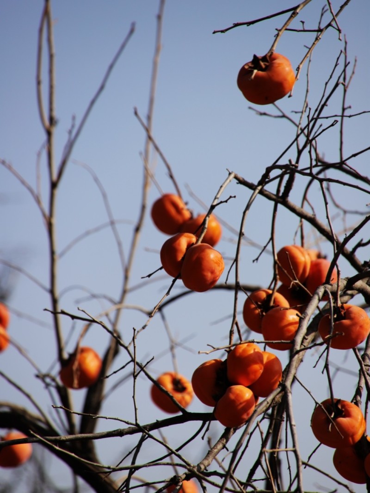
Input: Find the distance between the persimmon cluster at x=187, y=243 and the camera. (in mm) Roughly is fine.
Output: 981 millimeters
Input: Find the distance between the ripe persimmon at x=266, y=78 and the camera. (in mm) Roughly is fine.
Output: 1006 millimeters
Input: Find the distance between point x=255, y=90 and the camera. (in mm) Roughly is fine.
Output: 1013 millimeters
Input: Find the distance between point x=247, y=377 and the camera. (in mm) Roughly is fine.
Output: 906 millimeters
Input: Find the distance between point x=244, y=401 and the camera. (in mm) Roughly is fine.
Output: 890 millimeters
Input: Find the distance between point x=173, y=245 and the camera. (in mm) Roughly is fine.
Output: 970 millimeters
